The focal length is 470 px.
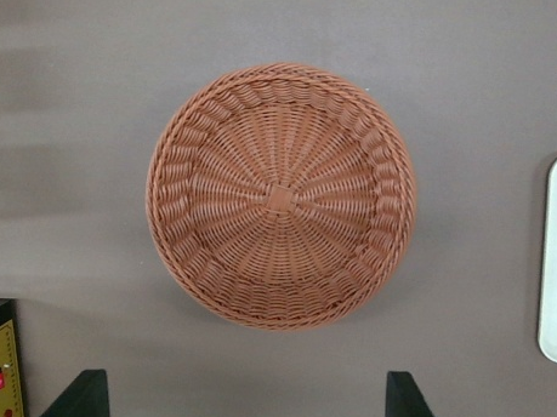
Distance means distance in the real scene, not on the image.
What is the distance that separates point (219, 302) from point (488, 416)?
383 mm

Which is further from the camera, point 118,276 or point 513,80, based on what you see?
point 118,276

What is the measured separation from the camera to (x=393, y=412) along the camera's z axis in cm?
13.3

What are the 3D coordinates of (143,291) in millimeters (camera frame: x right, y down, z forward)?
(-171, 106, 596)

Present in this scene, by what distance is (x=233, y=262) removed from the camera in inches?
22.36

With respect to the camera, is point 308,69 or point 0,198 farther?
point 0,198

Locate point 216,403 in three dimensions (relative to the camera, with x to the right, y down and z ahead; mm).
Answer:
(-82, 259, 615)

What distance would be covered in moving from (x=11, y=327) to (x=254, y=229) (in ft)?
1.103

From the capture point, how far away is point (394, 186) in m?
0.511

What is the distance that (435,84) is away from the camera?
53.6 cm

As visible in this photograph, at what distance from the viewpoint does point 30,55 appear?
55.7 cm

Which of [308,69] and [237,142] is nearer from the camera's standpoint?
[308,69]

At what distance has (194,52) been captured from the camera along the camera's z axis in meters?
0.546

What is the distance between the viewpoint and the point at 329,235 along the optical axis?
0.557 meters

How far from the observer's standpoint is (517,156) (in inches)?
21.39

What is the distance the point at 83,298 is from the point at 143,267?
0.093 meters

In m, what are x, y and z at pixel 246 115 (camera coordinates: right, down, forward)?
(-0.036, -0.105, 0.540)

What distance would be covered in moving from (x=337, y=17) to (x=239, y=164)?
197 mm

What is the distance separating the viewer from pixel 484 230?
55.9 cm

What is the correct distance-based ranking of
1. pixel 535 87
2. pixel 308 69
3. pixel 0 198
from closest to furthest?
1. pixel 308 69
2. pixel 535 87
3. pixel 0 198

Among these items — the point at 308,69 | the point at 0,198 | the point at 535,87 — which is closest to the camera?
the point at 308,69

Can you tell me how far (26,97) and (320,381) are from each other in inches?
19.84

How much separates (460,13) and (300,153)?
0.234 meters
